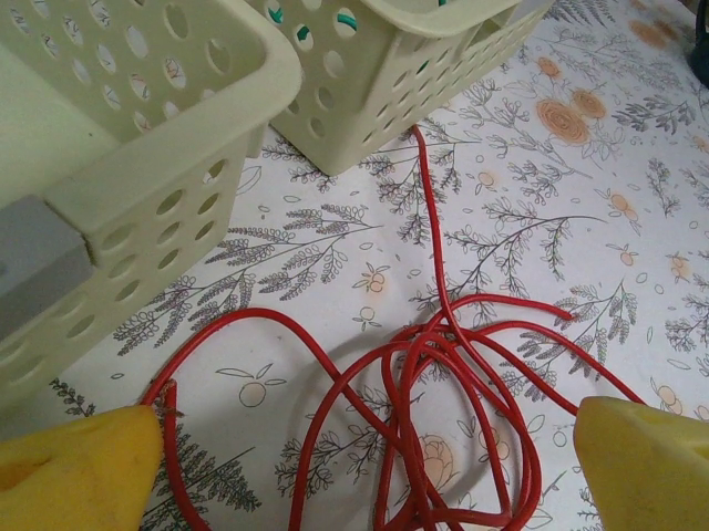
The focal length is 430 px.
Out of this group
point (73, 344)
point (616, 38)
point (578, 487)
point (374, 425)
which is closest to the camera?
point (73, 344)

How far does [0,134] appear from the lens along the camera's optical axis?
0.495 feet

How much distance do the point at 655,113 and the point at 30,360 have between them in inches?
15.89

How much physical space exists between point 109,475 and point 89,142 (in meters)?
0.132

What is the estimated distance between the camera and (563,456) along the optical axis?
0.539 feet

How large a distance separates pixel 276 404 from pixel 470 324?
86 mm

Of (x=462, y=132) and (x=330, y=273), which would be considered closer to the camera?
(x=330, y=273)

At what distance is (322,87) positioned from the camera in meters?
0.155

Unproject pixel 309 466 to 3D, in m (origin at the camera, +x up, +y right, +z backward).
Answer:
(-0.063, -0.015, -0.135)

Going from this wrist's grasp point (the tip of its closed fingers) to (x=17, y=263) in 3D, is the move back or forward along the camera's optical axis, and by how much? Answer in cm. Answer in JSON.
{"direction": "back", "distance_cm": 3.2}

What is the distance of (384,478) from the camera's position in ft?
0.453

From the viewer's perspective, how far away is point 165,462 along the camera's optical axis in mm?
122

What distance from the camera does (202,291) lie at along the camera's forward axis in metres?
0.150

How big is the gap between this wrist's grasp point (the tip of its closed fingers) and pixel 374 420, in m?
0.048

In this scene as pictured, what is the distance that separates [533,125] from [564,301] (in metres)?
0.121

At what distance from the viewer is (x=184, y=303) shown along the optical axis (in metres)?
0.146

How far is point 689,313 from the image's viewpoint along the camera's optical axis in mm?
227

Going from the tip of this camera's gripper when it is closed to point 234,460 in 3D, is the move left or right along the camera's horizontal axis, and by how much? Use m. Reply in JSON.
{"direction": "left", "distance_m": 0.039}

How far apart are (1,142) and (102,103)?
3.6 centimetres

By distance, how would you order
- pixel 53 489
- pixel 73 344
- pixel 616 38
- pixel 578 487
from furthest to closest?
1. pixel 616 38
2. pixel 578 487
3. pixel 73 344
4. pixel 53 489

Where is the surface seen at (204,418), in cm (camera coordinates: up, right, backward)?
(-4.7, -4.7, -13.2)

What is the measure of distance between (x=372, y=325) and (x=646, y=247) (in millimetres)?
180

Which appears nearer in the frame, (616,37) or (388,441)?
(388,441)

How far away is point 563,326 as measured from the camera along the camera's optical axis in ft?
0.640

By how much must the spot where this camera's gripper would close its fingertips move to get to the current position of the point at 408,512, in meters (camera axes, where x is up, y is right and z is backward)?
(-0.035, 0.012, -0.026)

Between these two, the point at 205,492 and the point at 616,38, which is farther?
the point at 616,38

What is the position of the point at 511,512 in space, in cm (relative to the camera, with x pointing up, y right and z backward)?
(-7.9, 4.9, -13.8)
